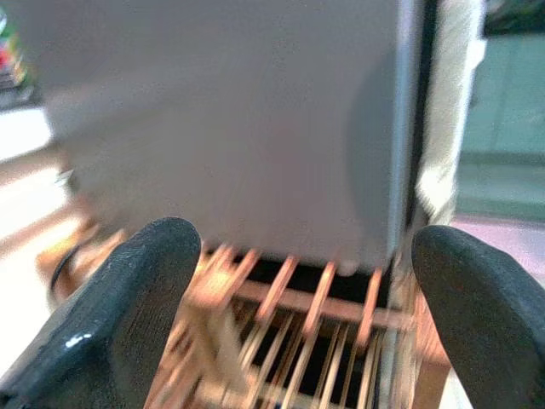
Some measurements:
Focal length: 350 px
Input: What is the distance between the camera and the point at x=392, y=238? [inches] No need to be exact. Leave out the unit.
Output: 13
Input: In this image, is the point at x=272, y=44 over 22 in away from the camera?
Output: no
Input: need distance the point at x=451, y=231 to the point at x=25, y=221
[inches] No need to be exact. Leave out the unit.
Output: 20
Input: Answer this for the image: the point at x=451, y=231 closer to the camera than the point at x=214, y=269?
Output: yes
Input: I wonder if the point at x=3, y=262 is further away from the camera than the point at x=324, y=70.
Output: yes
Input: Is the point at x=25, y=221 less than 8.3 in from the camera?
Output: no
